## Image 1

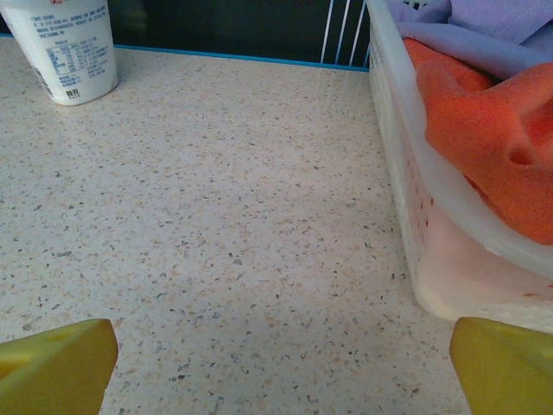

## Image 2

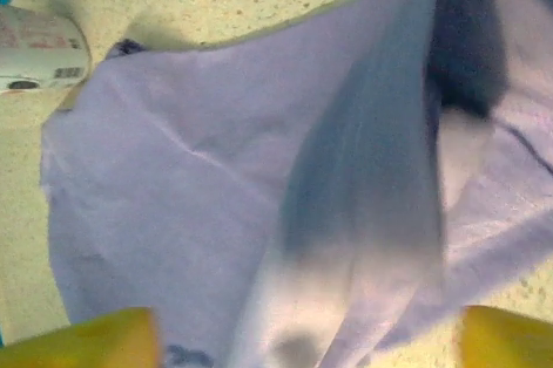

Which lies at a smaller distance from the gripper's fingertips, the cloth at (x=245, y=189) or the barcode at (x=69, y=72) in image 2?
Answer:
The cloth
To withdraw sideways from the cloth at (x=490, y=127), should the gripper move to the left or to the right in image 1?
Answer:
Left
